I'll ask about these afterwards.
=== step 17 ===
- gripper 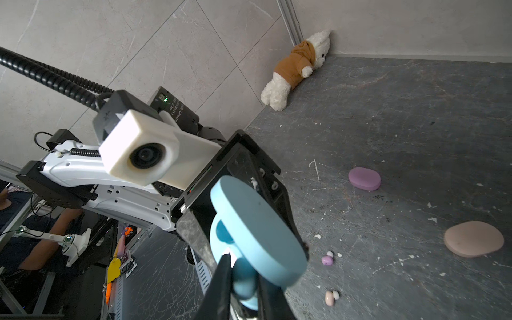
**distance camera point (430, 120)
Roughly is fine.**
393 mm.

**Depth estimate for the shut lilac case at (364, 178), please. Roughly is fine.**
386 mm.

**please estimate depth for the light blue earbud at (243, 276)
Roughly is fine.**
78 mm.

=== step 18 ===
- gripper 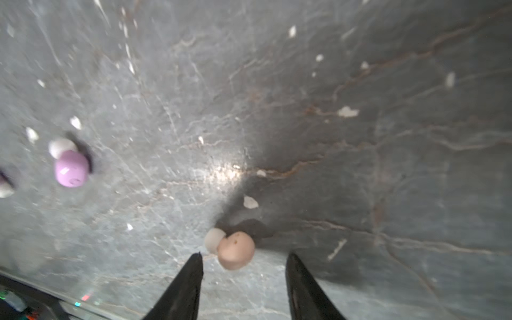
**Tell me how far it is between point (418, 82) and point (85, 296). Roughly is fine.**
333 mm.

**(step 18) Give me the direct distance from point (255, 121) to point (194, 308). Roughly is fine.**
86 mm.

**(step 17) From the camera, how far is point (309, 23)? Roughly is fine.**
693 mm.

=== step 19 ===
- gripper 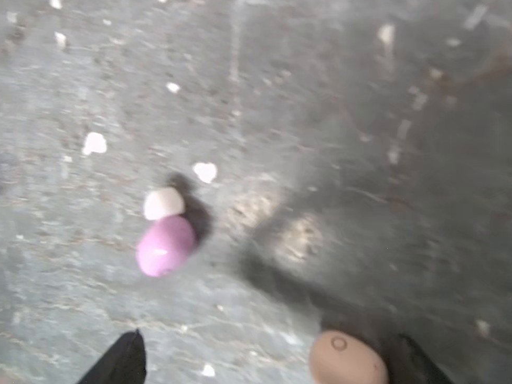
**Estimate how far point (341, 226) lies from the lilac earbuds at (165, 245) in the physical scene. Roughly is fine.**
55 mm.

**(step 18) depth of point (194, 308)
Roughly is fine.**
85 mm.

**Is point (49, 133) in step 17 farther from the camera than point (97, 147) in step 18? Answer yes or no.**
Yes.

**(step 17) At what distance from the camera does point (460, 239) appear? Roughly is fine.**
270 mm.

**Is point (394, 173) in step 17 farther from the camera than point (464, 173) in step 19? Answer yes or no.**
Yes.

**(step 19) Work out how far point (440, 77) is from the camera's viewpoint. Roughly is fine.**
75 mm.

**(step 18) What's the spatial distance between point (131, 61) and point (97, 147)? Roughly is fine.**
59 mm.

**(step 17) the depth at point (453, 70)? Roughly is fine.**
416 mm.

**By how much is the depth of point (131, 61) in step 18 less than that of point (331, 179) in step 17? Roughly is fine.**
370 mm.

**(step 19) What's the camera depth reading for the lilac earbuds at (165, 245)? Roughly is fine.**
114 mm.

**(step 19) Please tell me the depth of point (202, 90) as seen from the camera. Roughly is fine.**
106 mm.

